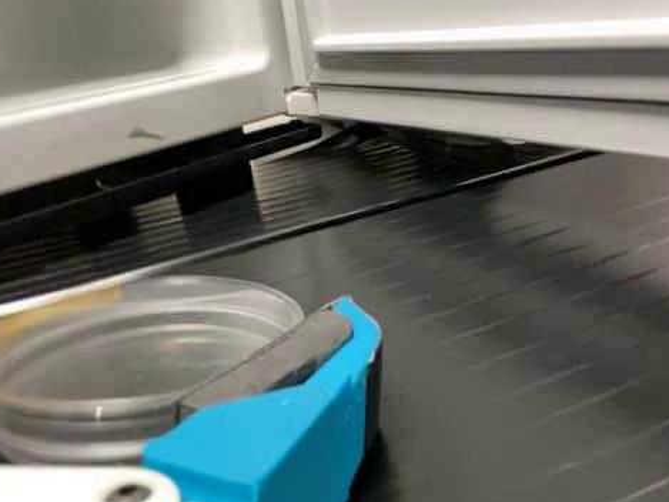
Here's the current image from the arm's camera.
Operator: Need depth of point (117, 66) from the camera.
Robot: 53.8 cm.
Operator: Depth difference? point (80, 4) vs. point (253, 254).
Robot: 25.1 cm.
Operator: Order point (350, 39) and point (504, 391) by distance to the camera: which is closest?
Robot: Point (504, 391).
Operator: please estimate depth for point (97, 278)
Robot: 29.9 cm.
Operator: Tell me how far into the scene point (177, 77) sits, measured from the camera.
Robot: 39.2 cm.
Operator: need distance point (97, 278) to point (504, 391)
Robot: 19.9 cm.
